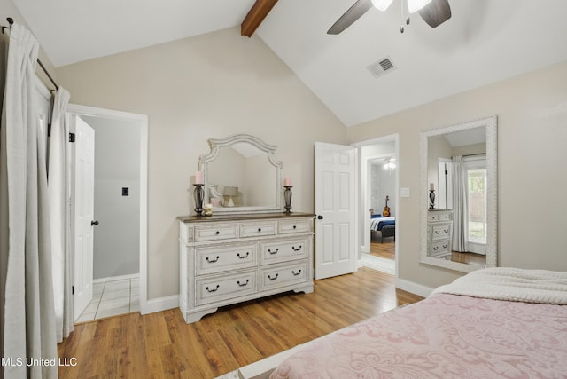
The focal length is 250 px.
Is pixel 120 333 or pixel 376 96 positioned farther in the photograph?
pixel 376 96

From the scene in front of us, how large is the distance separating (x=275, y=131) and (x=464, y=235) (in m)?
2.62

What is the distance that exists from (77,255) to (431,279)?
392cm

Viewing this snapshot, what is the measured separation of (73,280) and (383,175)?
8.72 m

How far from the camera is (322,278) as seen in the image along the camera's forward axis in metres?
3.72

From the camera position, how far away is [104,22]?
2053mm

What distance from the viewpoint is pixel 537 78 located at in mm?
2293

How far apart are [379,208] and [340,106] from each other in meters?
5.91

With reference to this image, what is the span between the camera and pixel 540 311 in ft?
3.84

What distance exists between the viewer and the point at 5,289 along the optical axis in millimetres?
1125

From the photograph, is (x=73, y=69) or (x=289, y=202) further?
(x=289, y=202)

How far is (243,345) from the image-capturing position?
207cm

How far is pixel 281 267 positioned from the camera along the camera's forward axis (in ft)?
9.73

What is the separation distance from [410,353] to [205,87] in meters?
3.11

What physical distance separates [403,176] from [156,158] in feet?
10.1

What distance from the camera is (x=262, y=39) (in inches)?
135

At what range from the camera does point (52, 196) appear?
79.0 inches

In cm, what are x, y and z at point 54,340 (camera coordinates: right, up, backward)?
(-126, -83, -138)

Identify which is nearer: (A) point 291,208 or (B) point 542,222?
(B) point 542,222

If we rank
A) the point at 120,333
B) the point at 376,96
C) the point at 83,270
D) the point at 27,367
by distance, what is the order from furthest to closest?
the point at 376,96
the point at 83,270
the point at 120,333
the point at 27,367

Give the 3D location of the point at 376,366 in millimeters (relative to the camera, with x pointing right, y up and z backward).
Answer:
(304, -573, -812)

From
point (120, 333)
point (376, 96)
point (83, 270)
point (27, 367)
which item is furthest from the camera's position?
point (376, 96)

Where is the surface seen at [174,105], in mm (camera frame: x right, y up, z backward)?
(-1228, 952, -2828)
